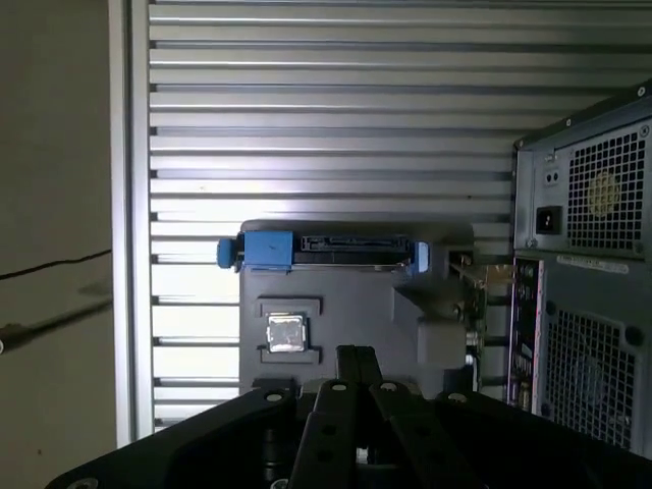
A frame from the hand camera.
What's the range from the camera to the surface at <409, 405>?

about 11 cm

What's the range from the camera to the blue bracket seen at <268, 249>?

about 22 cm

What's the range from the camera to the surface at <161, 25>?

about 37 cm

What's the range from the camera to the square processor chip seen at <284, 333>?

about 36 cm

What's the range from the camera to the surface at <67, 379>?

about 117 cm

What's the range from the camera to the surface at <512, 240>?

about 38 cm

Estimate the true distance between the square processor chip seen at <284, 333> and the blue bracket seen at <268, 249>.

about 16 cm

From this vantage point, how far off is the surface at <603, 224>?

about 28 cm

